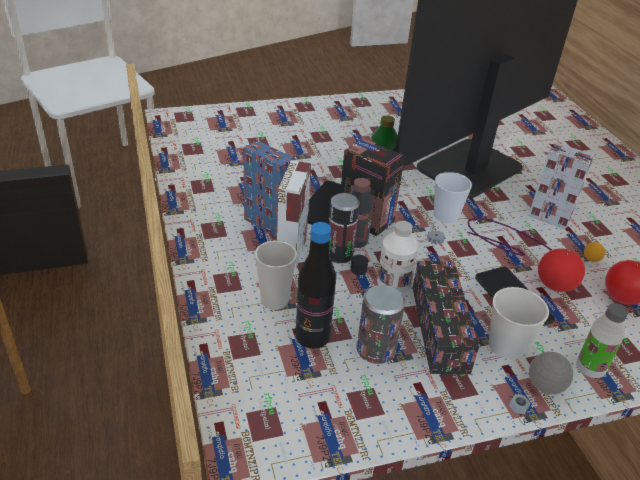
From the camera's point of view, how much farther is the surface at x=491, y=208 than the can at x=380, y=324 (cm)?
I'd say 43 cm.
Give me the depth of the bottle at x=602, y=342. Measure in cm.
The camera is 105 cm from the bottle at x=602, y=342.
The bottle at x=602, y=342 to the can at x=380, y=324, how far (cm)?
roughly 35 cm
